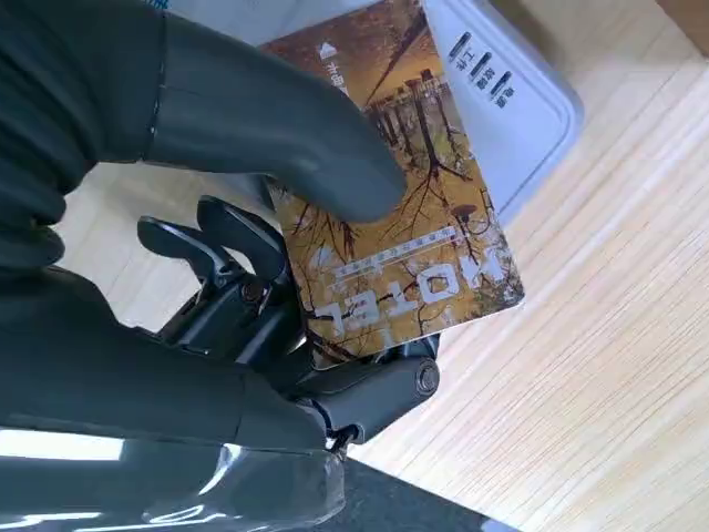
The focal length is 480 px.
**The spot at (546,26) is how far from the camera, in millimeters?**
184 mm.

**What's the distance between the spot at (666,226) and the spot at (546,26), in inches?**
4.7 in.

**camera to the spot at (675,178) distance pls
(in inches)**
8.5 in.

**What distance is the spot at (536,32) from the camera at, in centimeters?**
18.5 cm.

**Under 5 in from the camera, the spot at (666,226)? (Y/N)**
N.

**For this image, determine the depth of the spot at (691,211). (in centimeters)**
22.4 cm.

